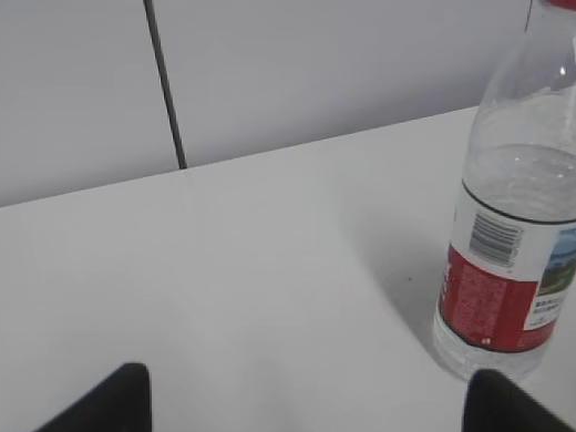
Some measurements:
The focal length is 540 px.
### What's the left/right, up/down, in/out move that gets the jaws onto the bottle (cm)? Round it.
9 centimetres to the right, 4 centimetres up, 12 centimetres forward

